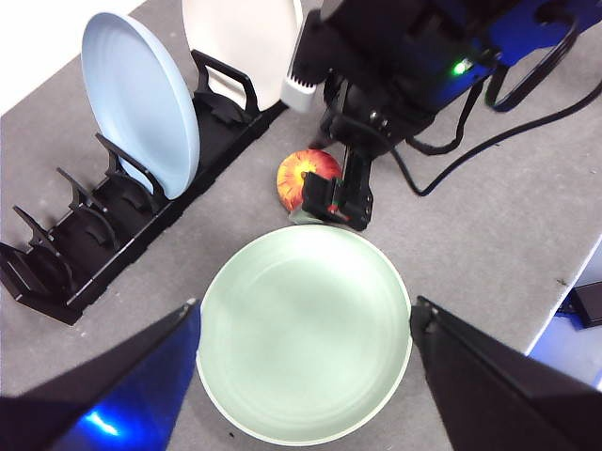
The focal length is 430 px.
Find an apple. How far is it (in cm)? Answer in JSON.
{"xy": [310, 160], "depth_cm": 43.2}
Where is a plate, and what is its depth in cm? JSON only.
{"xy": [304, 354], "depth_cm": 39.9}
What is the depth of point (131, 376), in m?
0.09
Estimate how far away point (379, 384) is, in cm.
36.8
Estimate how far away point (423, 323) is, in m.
0.12
